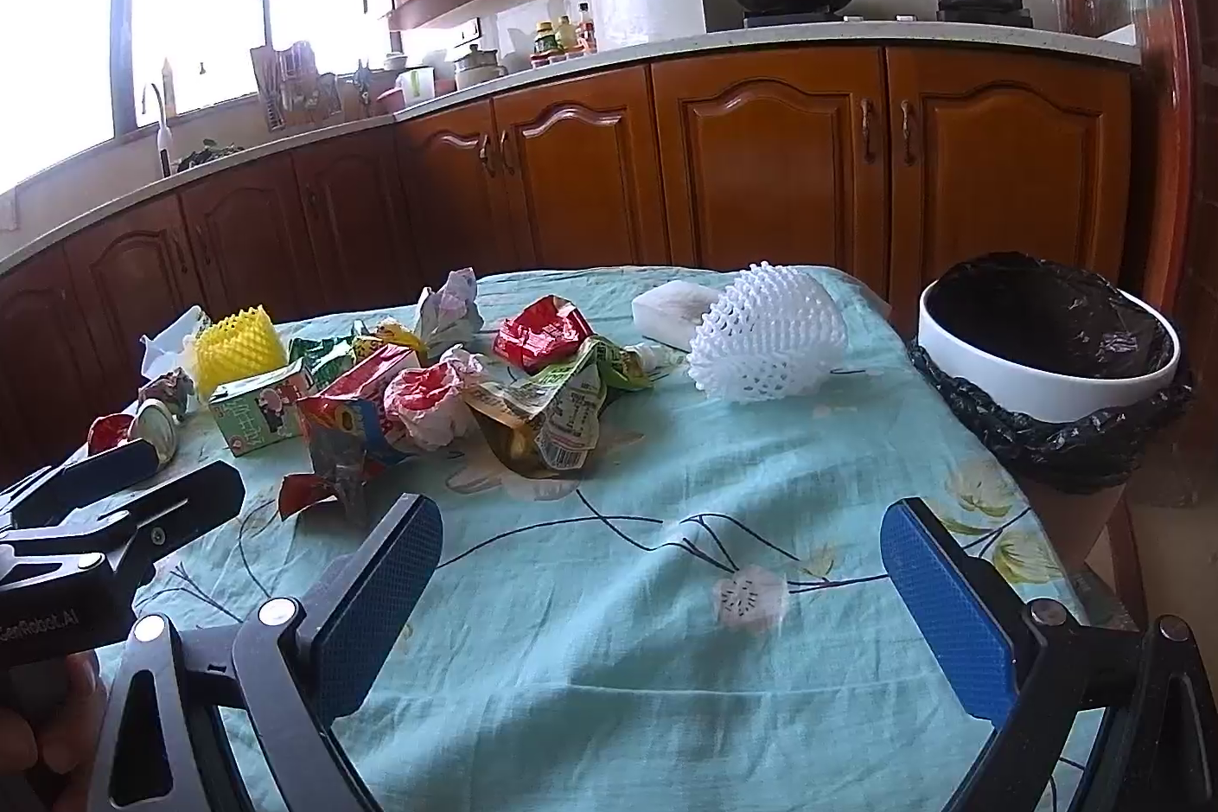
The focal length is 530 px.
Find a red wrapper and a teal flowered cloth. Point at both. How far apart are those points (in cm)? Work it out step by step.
Red wrapper: pixel (548, 331), depth ≈ 37.2 cm
Teal flowered cloth: pixel (668, 659), depth ≈ 15.4 cm
Gap across the image ≈ 13.9 cm
Depth gap = 37.2 - 15.4 = 21.8 cm
Distance = sqrt(gap across the image^2 + depth gap^2) = sqrt(13.9^2 + 21.8^2) = 25.9 cm
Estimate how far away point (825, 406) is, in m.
0.285
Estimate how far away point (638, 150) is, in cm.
104.5
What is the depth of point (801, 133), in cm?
86.8
